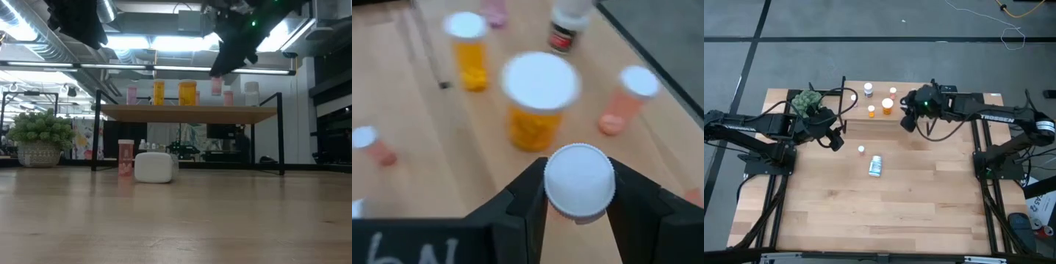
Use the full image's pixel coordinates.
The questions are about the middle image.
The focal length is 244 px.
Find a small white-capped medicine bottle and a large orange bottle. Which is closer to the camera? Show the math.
Small white-capped medicine bottle: at (578, 182), depth: about 8.8 cm
Large orange bottle: at (537, 98), depth: about 13.6 cm
Comparison: 8.8 < 13.6
Closer: small white-capped medicine bottle
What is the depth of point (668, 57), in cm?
168.5
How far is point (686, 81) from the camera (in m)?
1.584
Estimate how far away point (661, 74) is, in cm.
158.5
